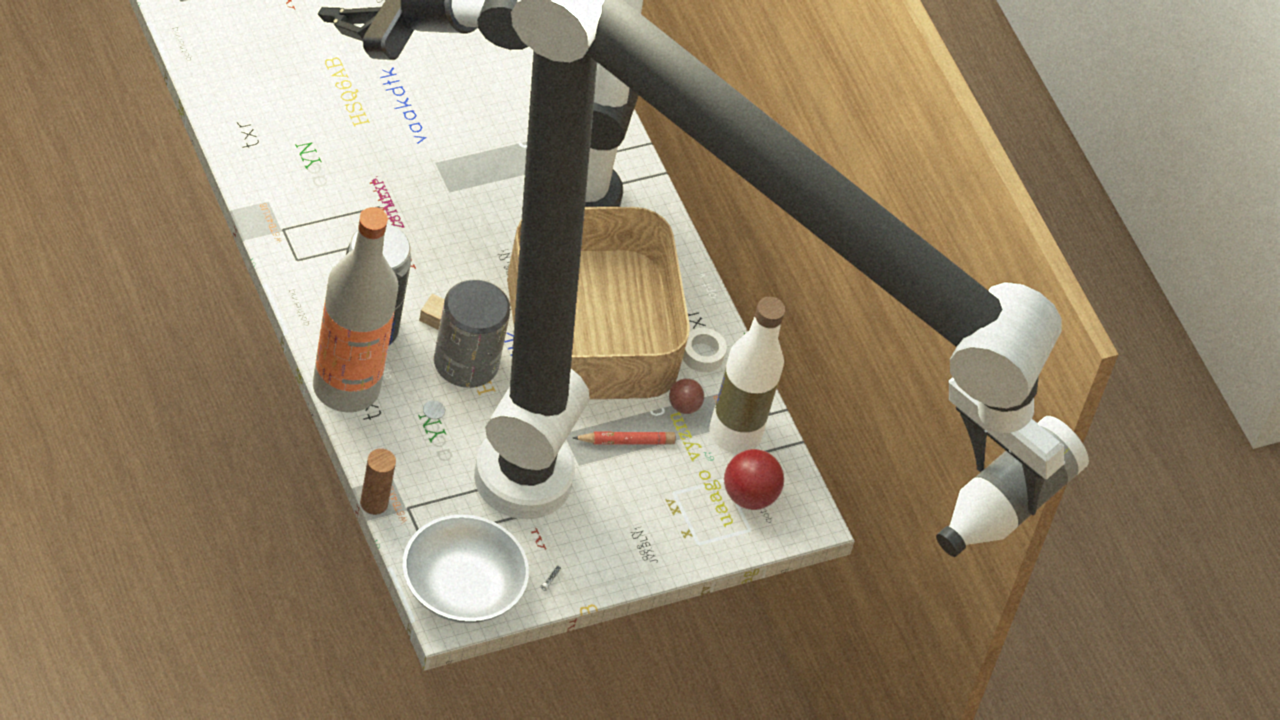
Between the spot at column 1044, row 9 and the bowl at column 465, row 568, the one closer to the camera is the bowl at column 465, row 568.
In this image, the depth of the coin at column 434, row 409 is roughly 16.1ft.
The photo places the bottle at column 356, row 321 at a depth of 15.6ft.
